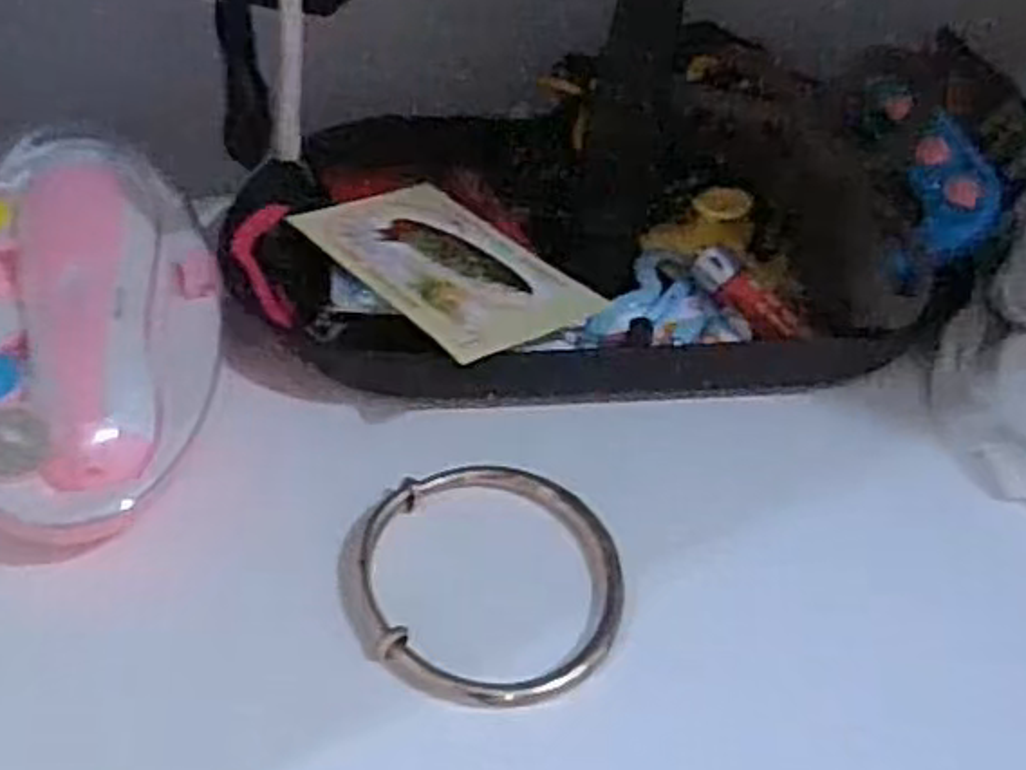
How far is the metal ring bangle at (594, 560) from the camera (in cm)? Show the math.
Opposite edges: (343, 587), (626, 587)
Real size ≈ 7.1 cm
Size in pixels = 626 - 343 = 283 px
Focal length ≈ 1140 px
Distance = focal length * real size / size in pixels = 1140 * 7.1 / 283 = 28.6 cm
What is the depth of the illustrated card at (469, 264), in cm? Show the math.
Opposite edges: (290, 219), (608, 305)
Real size ≈ 9.7 cm
Size in pixels = sqrt((608 - 290)^2 + (305 - 219)^2) = 329 px
Distance = focal length * real size / size in pixels = 1140 * 9.7 / 329 = 33.6 cm
